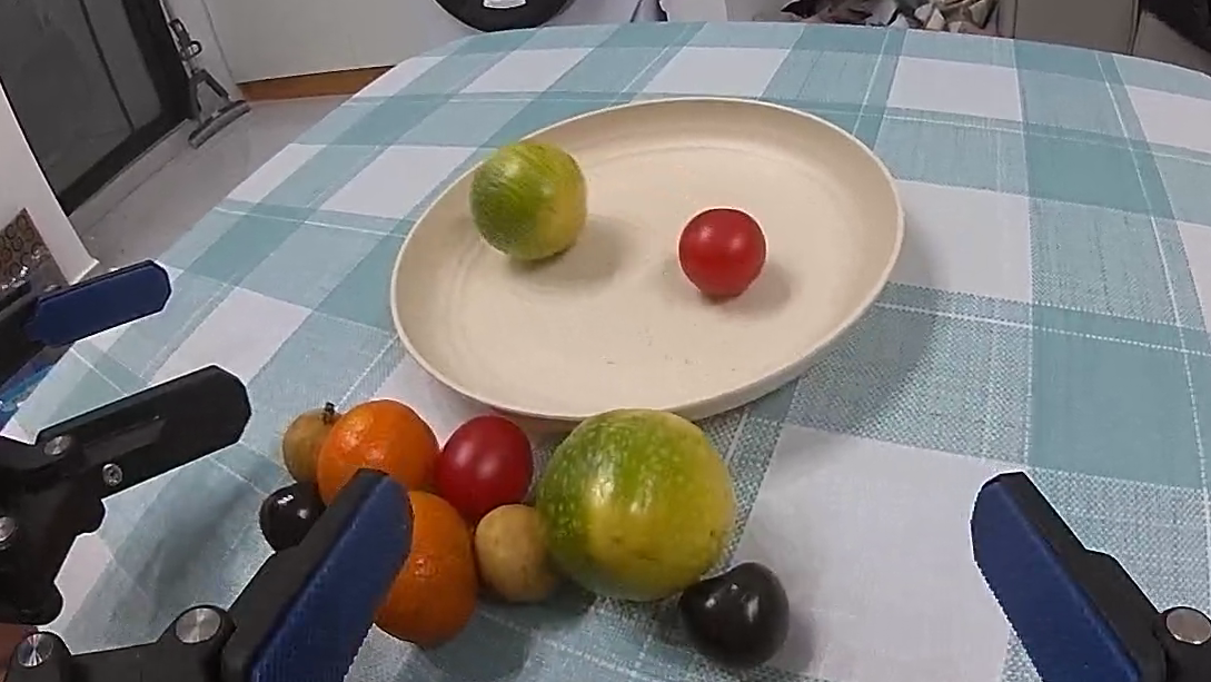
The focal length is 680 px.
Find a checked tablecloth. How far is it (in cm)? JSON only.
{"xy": [1162, 303], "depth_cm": 21.8}
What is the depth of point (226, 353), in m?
0.272
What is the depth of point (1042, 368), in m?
0.206
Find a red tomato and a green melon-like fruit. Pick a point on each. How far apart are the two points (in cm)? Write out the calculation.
Red tomato: pixel (720, 249), depth ~ 23.2 cm
Green melon-like fruit: pixel (528, 214), depth ~ 26.0 cm
Offset across the image ~ 7.5 cm
Depth offset = 26.0 - 23.2 = 2.8 cm
Distance = sqrt(offset across the image**2 + depth offset**2) = sqrt(7.5**2 + 2.8**2) = 8.0 cm
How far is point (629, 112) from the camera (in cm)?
32.9
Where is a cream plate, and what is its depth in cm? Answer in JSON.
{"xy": [806, 158], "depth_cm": 29.7}
